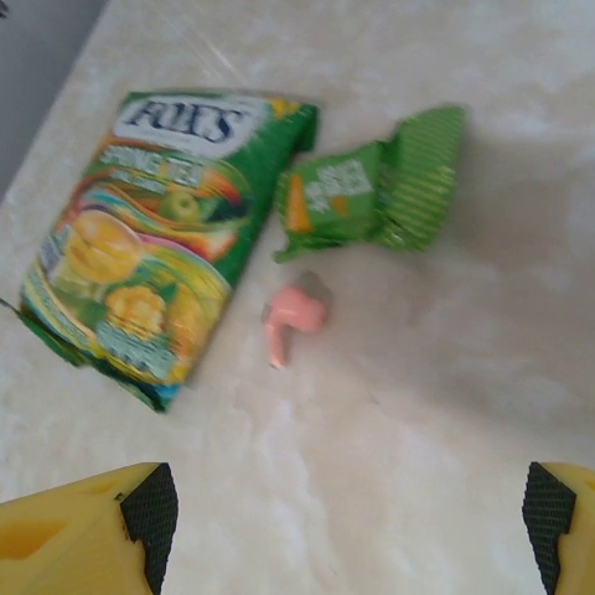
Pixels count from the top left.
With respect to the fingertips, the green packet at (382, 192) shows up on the right side of the frame.
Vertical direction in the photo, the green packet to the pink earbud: down.
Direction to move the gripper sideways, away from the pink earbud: right.
